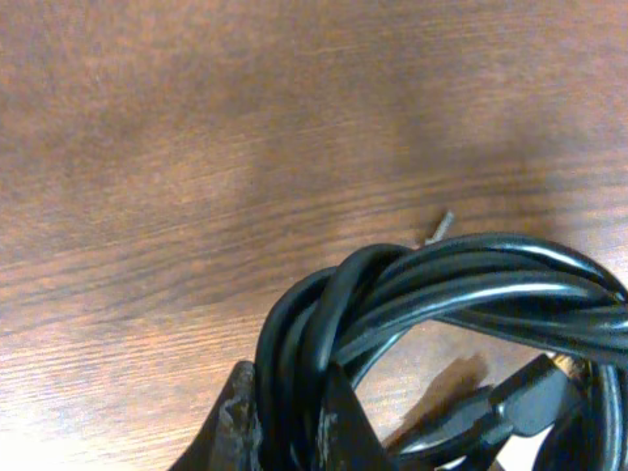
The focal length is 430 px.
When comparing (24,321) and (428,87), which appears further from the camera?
(428,87)

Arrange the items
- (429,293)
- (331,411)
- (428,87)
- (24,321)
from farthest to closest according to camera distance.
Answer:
1. (428,87)
2. (24,321)
3. (429,293)
4. (331,411)

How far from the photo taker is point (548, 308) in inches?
3.93

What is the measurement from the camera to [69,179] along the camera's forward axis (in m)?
0.185

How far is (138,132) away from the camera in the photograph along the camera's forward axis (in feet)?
0.621

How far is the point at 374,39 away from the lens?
0.205 meters

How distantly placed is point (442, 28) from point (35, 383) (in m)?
0.255

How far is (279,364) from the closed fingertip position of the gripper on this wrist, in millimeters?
13

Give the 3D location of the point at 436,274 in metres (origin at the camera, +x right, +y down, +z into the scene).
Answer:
(0.027, 0.009, 0.097)

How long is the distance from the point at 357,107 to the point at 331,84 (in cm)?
1.7

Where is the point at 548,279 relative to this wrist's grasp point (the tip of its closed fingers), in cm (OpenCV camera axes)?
(5.7, -2.4, 0.1)

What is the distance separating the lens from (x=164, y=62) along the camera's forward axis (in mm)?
190

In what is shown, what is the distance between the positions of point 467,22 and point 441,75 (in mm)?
30

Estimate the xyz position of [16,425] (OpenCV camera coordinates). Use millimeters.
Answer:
(-135, 86, 184)

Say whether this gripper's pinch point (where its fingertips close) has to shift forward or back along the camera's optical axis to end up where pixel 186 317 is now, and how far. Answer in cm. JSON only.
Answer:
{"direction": "forward", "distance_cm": 10.0}

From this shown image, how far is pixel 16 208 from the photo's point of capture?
0.597ft

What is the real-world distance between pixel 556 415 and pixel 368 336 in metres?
0.068

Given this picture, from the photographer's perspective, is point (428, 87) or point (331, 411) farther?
point (428, 87)

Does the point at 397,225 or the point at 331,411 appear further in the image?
the point at 397,225

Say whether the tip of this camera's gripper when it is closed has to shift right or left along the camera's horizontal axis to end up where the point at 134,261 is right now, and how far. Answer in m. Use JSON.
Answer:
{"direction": "left", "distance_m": 0.077}

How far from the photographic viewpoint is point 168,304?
0.634 feet

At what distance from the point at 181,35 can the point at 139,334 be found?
13.8cm

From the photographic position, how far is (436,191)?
0.212 m

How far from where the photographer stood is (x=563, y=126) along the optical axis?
222 mm

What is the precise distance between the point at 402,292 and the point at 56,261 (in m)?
0.162

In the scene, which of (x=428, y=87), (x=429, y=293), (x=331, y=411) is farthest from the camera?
(x=428, y=87)

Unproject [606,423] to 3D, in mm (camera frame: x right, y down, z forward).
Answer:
(72, 46, 107)
